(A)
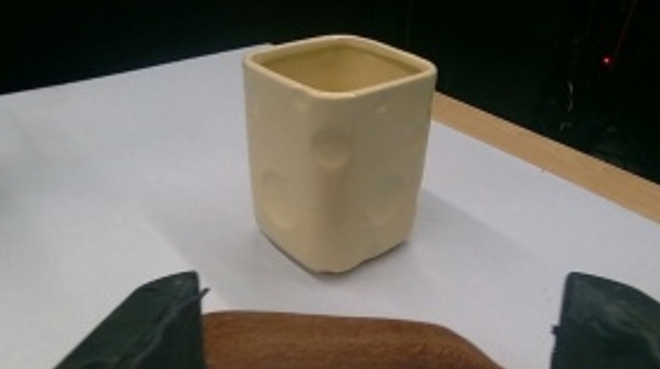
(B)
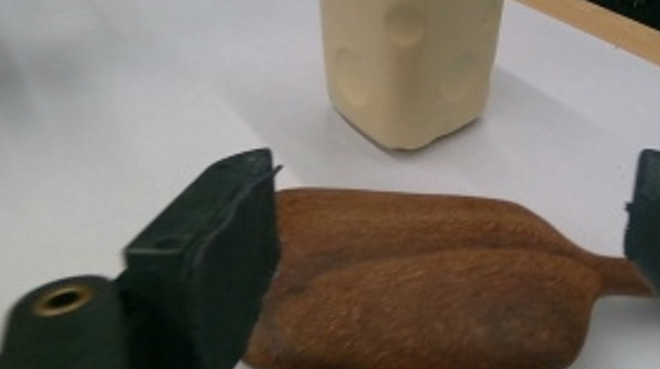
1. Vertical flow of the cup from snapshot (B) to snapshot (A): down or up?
down
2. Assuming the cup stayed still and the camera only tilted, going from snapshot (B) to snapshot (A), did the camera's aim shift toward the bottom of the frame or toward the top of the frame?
toward the top of the frame
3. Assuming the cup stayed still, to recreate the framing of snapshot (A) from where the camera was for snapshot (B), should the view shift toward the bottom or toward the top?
toward the top
